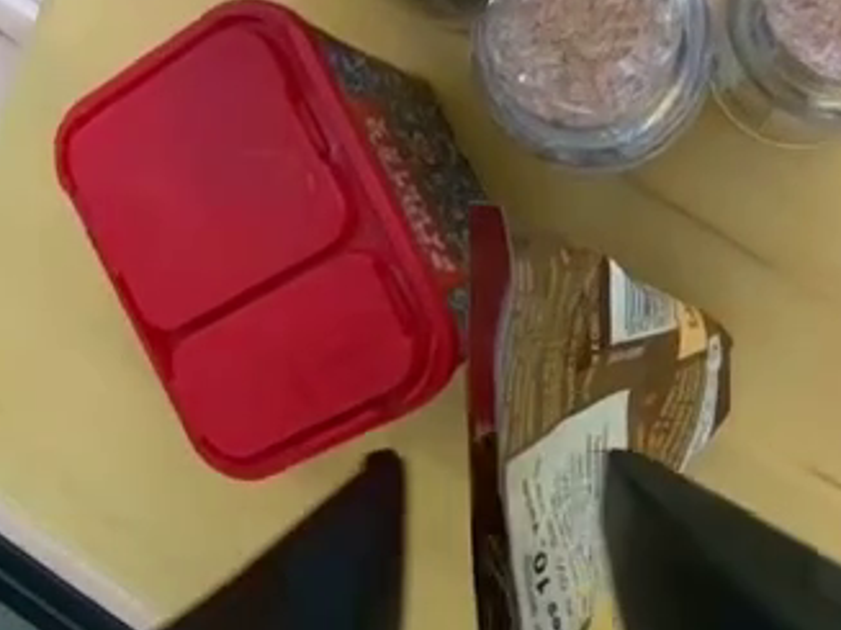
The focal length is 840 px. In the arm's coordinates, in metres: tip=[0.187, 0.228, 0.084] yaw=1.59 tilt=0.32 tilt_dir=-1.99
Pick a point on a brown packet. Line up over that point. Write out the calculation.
Brown packet: pixel (582, 477)
Spot straight below the gripper: (523, 498)
Gap right in the image ≈ 0.006 m
Gap up in the image ≈ 0.001 m
Image right, in the arm's axes = (cos(yaw), sin(yaw)) = (cos(1.59), sin(1.59)) = (-0.019, 1.000)
Image up, in the arm's axes = (-sin(yaw), cos(yaw)) = (-1.000, -0.019)
Move = gap right × image right + gap up × image up = 0.006 × (-0.019, 1.000) + 0.001 × (-1.000, -0.019) = (-0.001, 0.006) m
Goal = tip + move = (0.187, 0.228) + (-0.001, 0.006) = (0.186, 0.234) m
Length of the move = √((-0.001)² + 0.006²) = 0.006 m
Already lined up (within 0.02 m)? 0.006 < 0.02, so yes
